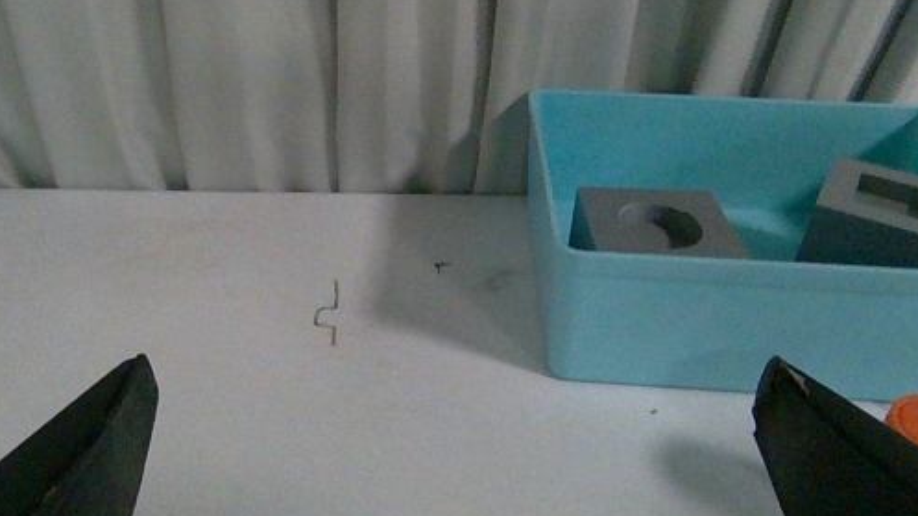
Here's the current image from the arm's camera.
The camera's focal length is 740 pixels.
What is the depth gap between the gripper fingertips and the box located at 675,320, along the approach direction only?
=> 10.0 in in the pointing direction.
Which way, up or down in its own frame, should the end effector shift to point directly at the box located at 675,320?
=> Go down.
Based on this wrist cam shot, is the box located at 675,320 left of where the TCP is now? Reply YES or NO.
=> NO
